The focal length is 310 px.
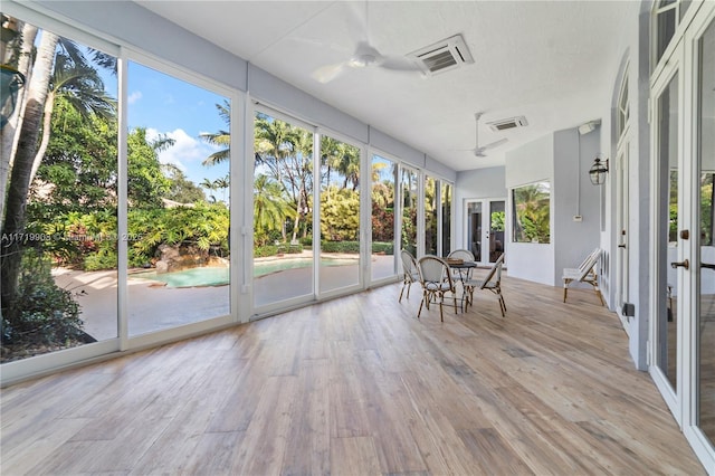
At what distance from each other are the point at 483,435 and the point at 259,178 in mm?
3720

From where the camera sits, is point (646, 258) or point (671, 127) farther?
point (646, 258)

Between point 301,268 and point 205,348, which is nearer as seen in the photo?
point 205,348

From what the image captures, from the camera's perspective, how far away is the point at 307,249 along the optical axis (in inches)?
196

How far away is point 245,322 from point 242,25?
332cm

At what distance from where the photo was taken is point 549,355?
9.30ft

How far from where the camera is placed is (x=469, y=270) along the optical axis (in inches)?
229

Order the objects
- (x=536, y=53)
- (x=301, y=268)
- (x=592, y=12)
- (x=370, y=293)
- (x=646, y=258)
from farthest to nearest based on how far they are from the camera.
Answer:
(x=370, y=293) > (x=301, y=268) > (x=536, y=53) > (x=592, y=12) > (x=646, y=258)

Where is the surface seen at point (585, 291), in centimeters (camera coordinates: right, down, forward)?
(434, 101, 595)

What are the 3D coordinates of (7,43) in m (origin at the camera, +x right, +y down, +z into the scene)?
(-2.63, -1.46, 2.35)

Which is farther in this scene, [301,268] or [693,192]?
[301,268]

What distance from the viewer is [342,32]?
3311mm

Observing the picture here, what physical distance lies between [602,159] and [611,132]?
1189 millimetres

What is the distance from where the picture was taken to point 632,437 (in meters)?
1.69

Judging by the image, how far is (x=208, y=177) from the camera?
363cm

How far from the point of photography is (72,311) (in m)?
2.67

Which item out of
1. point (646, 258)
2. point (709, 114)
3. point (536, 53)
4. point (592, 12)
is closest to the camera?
point (709, 114)

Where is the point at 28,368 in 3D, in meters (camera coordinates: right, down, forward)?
(-2.51, 0.99, 2.39)

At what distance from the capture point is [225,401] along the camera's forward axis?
2.06 metres

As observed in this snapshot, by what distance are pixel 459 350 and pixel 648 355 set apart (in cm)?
142

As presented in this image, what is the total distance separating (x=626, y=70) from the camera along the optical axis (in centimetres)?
350

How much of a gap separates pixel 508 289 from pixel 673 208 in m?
4.42

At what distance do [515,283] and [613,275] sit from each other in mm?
2594
